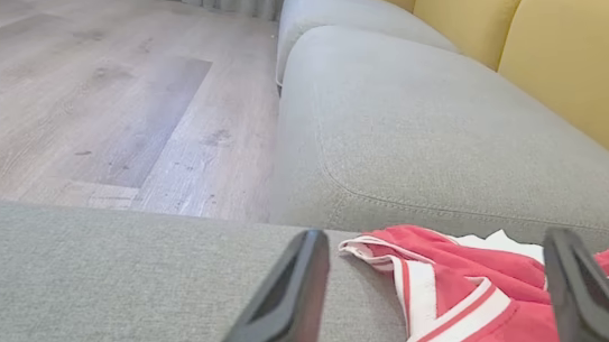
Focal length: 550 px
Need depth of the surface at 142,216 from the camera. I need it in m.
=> 0.393 m.
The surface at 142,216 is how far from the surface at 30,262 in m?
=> 0.080 m.
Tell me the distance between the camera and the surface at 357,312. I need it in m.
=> 0.305 m.
